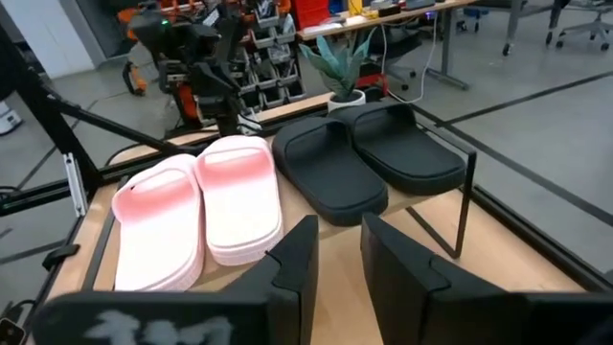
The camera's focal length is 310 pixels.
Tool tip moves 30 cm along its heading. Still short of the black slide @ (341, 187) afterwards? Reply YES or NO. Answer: NO
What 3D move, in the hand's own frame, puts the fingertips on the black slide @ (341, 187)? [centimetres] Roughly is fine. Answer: Move the gripper 3 cm right, 8 cm down and 22 cm forward.
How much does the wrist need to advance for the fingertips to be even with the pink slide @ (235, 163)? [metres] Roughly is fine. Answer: 0.28 m ahead.
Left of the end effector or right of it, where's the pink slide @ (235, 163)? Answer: I'm going with left.
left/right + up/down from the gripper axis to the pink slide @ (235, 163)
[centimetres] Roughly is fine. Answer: To line the gripper up with the pink slide @ (235, 163) in its own frame, it should move 10 cm left and 7 cm down.
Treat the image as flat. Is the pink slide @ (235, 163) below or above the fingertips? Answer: The pink slide @ (235, 163) appears above the fingertips in the image.
